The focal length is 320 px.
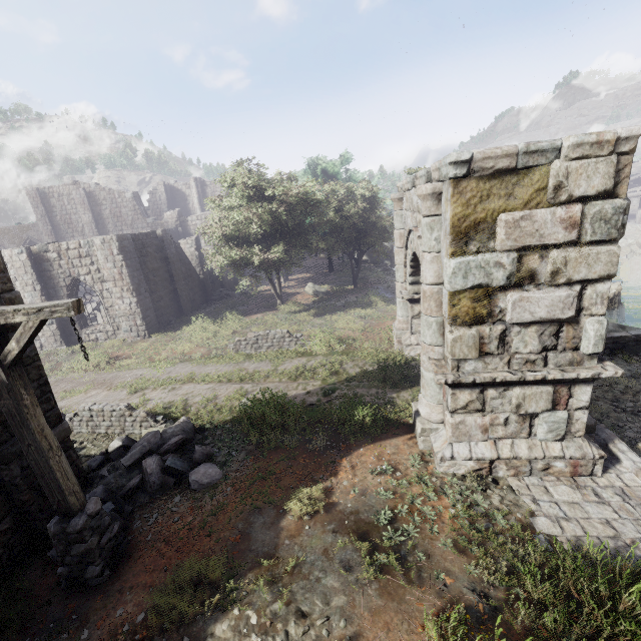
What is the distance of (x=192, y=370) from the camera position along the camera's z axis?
42.8ft

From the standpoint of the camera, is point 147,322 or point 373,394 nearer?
point 373,394

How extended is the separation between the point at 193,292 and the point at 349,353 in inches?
689

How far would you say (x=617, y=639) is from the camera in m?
3.78

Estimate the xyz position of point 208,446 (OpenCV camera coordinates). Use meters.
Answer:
(-2.92, 3.29, 8.38)

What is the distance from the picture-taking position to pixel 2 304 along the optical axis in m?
5.89

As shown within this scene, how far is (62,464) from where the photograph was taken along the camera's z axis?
506 centimetres

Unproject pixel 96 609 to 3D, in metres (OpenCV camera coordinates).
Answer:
(-3.45, 4.45, 4.93)

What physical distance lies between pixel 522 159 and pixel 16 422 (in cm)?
826

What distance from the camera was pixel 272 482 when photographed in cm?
686

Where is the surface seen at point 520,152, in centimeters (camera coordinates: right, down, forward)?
(292, -246, 469)

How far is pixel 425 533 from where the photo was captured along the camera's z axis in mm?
5391

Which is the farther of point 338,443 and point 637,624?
point 338,443

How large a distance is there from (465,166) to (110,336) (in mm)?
20343

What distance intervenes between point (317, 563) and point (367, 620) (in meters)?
1.05

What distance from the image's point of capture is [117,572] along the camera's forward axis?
5.48 meters

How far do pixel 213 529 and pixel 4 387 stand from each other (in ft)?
13.5

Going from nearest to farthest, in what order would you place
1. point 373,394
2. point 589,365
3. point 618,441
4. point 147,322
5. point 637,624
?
point 637,624, point 589,365, point 618,441, point 373,394, point 147,322

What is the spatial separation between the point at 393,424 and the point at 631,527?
4.44 meters

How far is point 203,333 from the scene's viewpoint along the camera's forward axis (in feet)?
54.9

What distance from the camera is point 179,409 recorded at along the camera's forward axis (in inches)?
404

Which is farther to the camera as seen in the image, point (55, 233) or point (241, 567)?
point (55, 233)

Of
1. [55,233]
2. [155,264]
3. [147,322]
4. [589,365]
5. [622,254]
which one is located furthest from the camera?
[55,233]
